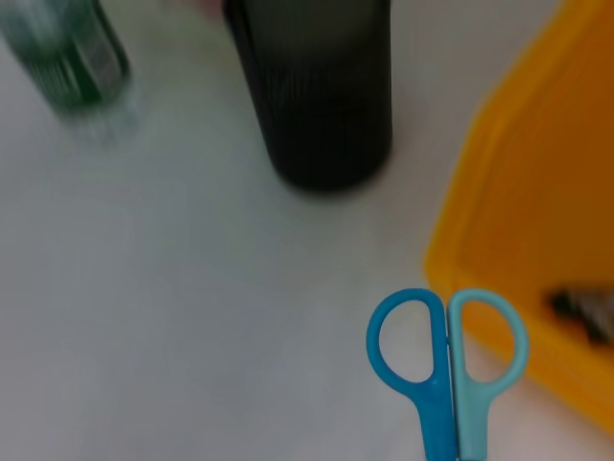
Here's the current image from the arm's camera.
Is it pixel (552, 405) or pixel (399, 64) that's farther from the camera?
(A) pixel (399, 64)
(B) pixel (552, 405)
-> (A)
